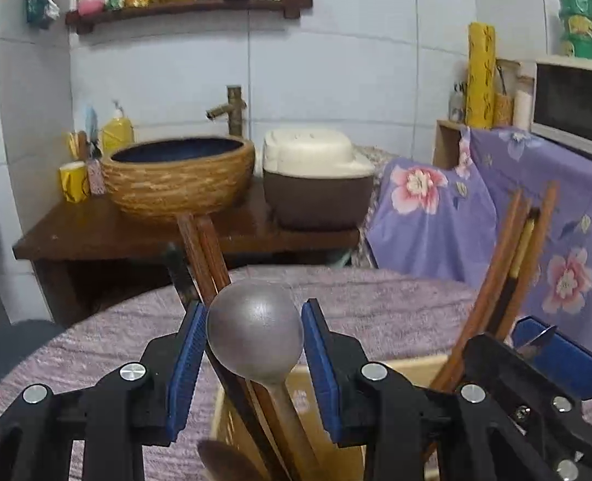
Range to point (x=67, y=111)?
about 81.2 cm
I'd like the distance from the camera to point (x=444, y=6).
about 93.2 cm
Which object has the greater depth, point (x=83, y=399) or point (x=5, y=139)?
point (x=5, y=139)
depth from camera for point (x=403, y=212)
about 70.1 cm
